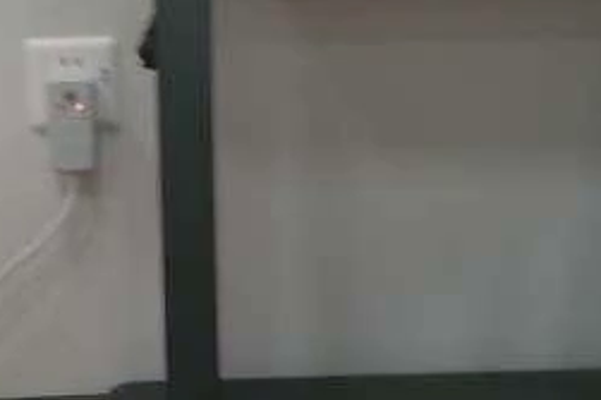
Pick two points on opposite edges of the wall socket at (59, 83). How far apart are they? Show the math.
True size ≈ 8.5 cm
Edge pixels: (26, 85), (114, 81)
Size in the image = √((114 - 26)² + (85 - 81)²) = 88 px
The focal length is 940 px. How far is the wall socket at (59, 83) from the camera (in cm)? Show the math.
Depth = focal length · true size / size in the image = 940 · 8.5 / 88 = 90.8 cm
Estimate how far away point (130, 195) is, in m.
0.95
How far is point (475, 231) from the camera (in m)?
0.98
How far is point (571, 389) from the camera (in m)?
0.95
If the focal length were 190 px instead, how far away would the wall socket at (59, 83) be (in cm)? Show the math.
Depth = focal length · true size / size in the image = 190 · 8.5 / 88 = 18.4 cm
